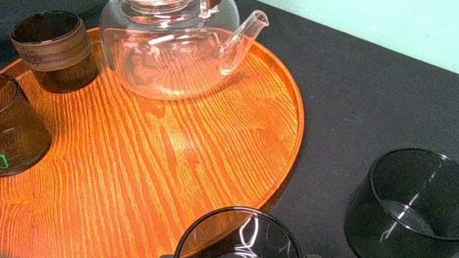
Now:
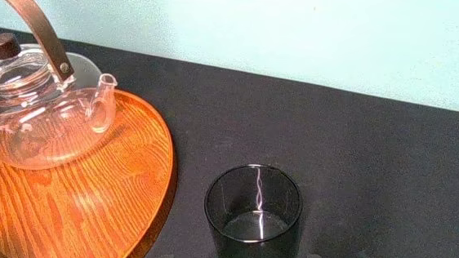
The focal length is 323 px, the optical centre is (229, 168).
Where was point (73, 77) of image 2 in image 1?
[217, 7]
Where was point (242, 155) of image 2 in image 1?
[375, 135]
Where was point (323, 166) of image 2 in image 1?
out of view
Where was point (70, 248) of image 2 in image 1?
[185, 188]
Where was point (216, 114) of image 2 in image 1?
[345, 84]
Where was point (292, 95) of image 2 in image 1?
[435, 83]
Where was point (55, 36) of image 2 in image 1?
out of view
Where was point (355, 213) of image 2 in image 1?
out of view
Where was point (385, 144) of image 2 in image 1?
out of view
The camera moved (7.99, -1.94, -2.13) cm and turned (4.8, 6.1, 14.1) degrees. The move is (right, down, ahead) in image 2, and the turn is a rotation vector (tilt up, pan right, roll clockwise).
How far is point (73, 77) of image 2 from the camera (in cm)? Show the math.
Match in image 1: (217, 7)
Lens distortion: small
Corrected for the turn = (217, 7) rotated by (-4.8, -6.1, -14.1) degrees = (149, 49)
Shift in x = 149 - 73 = 76 px
Pixels from centre = 149 - 229 = -80 px
Depth = (focal length · move right - pixels from centre · move ahead) / shift = (323 · 7.99 - (-80) · (-2.13)) / 76 = (2580.77 - 170.4) / 76 = 2410.37 / 76 = 31.7 cm
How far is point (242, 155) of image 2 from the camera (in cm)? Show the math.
Match in image 1: (375, 135)
Lens distortion: small
Corrected for the turn = (375, 135) rotated by (-4.8, -6.1, -14.1) degrees = (326, 134)
Shift in x = 326 - 242 = 84 px
Pixels from centre = 326 - 229 = 97 px
Depth = (focal length · move right - pixels from centre · move ahead) / shift = (323 · 7.99 - 97 · (-2.13)) / 84 = (2580.77 - (-206.61)) / 84 = 2787.38 / 84 = 33.2 cm
